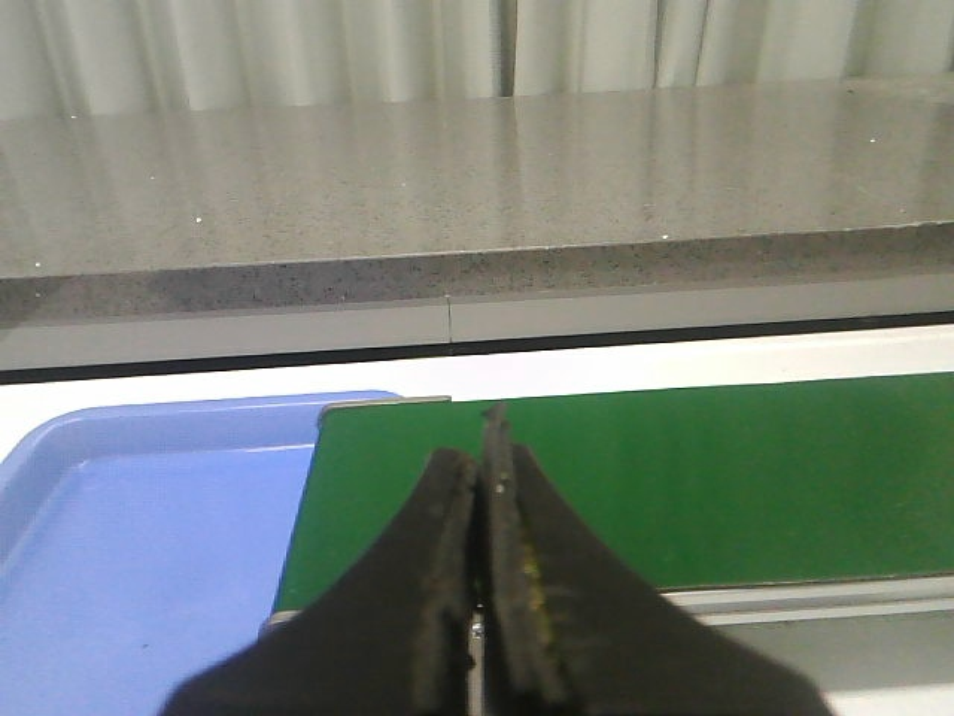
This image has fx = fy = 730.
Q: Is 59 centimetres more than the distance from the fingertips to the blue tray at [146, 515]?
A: yes
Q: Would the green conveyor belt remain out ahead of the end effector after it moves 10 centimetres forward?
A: yes
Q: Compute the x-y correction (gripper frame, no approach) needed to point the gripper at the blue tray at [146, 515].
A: left 19.9 centimetres / down 19.5 centimetres
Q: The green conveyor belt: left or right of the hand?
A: right
